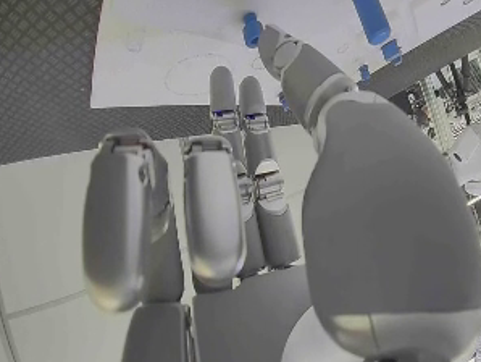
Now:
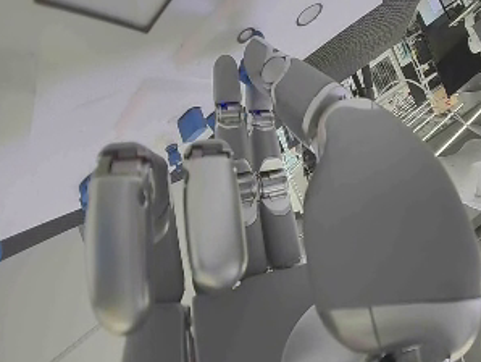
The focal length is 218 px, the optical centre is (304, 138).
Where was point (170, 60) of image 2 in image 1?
[415, 1]
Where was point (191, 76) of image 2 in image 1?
[411, 16]
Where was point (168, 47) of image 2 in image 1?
out of view
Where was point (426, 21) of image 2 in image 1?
out of view
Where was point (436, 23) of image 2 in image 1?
out of view
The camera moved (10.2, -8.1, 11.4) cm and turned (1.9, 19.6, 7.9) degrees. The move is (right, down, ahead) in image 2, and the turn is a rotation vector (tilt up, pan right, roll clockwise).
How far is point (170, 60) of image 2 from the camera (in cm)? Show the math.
Same point in image 1: (415, 1)
Lens distortion: too large to triangulate
Depth by eye ≈ 10.6 cm
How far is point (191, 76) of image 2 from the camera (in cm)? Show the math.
Same point in image 1: (411, 16)
Lens distortion: too large to triangulate
Depth by eye ≈ 13.2 cm
